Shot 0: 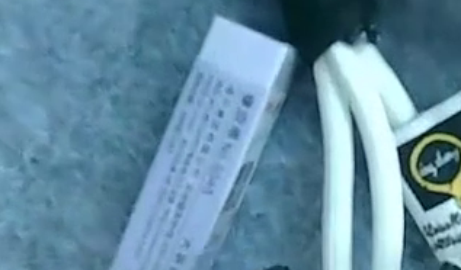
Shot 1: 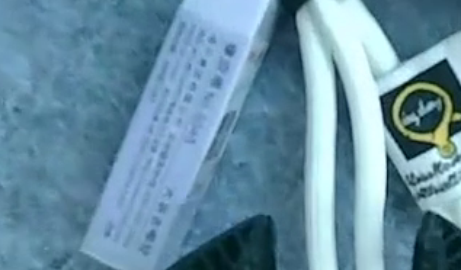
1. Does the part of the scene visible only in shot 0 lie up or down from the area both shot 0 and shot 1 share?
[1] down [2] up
2
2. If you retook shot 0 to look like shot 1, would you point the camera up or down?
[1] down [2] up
1
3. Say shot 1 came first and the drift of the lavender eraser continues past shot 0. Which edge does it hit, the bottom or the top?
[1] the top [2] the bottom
2
